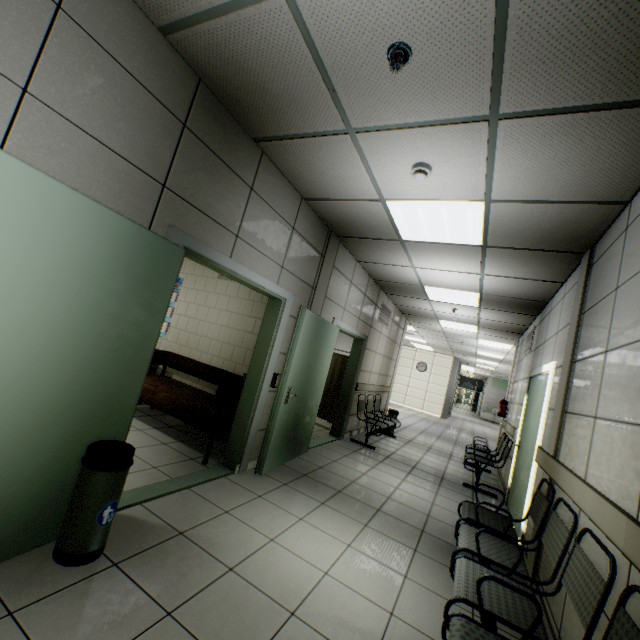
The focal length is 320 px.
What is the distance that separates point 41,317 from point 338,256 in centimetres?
386

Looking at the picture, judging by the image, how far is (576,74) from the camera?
167 cm

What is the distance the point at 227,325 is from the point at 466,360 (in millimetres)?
15548

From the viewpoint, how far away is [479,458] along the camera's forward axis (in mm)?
5887

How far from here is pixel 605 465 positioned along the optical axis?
1.98 meters

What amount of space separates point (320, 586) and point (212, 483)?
1.53m

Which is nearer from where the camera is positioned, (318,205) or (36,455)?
(36,455)

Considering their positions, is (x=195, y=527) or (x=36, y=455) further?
(x=195, y=527)

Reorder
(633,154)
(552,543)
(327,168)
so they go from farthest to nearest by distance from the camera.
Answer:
1. (327,168)
2. (552,543)
3. (633,154)

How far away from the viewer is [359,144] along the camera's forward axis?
2.65 meters

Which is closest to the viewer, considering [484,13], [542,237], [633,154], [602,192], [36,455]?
[484,13]

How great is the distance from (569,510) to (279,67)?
3.61m

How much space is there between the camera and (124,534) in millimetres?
2223

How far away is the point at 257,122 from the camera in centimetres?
269

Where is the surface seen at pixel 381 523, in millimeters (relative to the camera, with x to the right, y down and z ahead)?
(650, 2151, 3383)

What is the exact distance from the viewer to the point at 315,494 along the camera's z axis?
3.66 m

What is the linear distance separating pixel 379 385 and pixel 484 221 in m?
5.72

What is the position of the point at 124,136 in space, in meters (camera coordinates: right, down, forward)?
(-1.23, -1.16, 2.02)

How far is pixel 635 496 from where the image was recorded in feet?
5.21

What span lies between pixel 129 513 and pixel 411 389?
661 inches

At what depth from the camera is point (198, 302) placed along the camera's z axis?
5492 millimetres

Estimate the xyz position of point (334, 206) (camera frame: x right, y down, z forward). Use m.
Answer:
(0.17, -1.35, 3.81)

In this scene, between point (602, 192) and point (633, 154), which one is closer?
point (633, 154)
